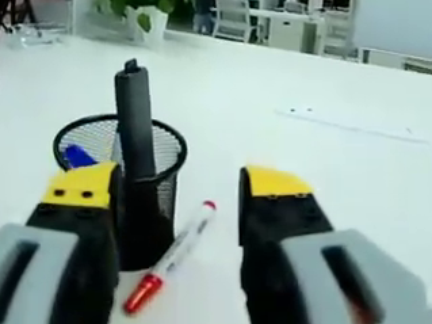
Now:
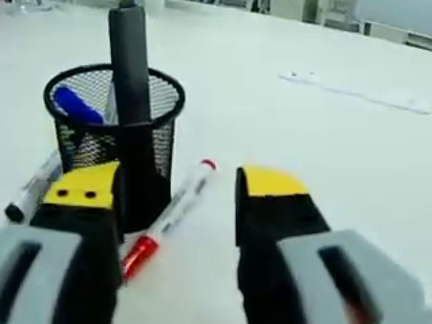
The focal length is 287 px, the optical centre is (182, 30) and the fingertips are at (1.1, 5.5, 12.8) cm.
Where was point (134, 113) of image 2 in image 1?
[139, 168]
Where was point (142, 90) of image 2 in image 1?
[147, 147]
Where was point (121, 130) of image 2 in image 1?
[127, 184]
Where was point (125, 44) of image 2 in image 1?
[131, 106]
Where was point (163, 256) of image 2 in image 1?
[167, 291]
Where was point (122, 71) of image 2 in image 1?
[127, 130]
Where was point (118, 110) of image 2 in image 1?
[124, 163]
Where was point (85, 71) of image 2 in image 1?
[91, 121]
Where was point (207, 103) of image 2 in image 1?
[208, 141]
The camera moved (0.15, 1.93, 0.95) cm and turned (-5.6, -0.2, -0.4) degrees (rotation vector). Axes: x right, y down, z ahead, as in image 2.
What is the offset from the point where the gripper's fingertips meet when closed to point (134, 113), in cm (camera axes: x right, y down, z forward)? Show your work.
Match in image 1: (139, 168)
Lens distortion: too large to triangulate
Depth by eye ≈ 15.4 cm
Right of the camera ≈ -2.7 cm
Down from the camera ≈ 4.6 cm
From the fingertips = (right, down, depth) - fingertips = (-2.7, 4.6, 15.4) - (1.1, 5.5, 12.8) = (-3.8, -0.9, 2.6) cm
Between the fingers? no
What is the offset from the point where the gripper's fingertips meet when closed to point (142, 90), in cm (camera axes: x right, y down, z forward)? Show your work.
Match in image 1: (147, 147)
Lens distortion: too large to triangulate
Depth by eye ≈ 15.4 cm
Right of the camera = (x - centre x) · depth / focal length = (142 - 182) · 15.4 / 287 = -2.1 cm
Down from the camera = (y - centre y) · depth / focal length = (90 - 30) · 15.4 / 287 = 3.2 cm
From the fingertips = (right, down, depth) - fingertips = (-2.1, 3.2, 15.4) - (1.1, 5.5, 12.8) = (-3.2, -2.3, 2.6) cm
Between the fingers? no
